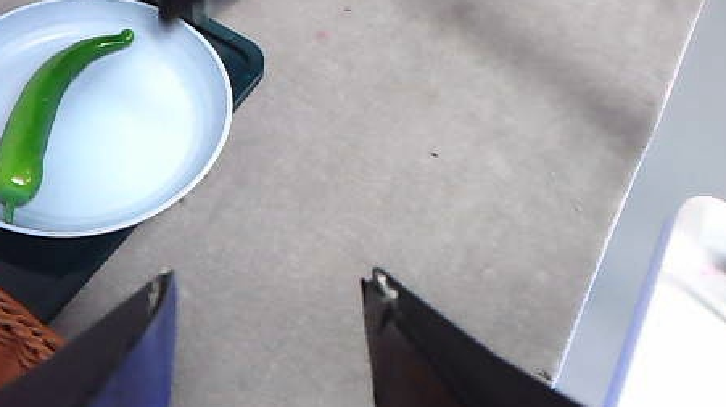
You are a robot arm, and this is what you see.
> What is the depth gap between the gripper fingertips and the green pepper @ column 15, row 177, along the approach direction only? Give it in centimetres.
30.1 centimetres
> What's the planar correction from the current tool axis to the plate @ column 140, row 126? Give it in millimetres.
94 millimetres left, then 95 millimetres down
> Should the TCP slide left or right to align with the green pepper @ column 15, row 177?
Left
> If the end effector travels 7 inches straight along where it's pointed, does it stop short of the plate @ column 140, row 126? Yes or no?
Yes
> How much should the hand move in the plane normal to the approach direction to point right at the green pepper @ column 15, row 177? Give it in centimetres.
15.9 centimetres left, then 10.4 centimetres down
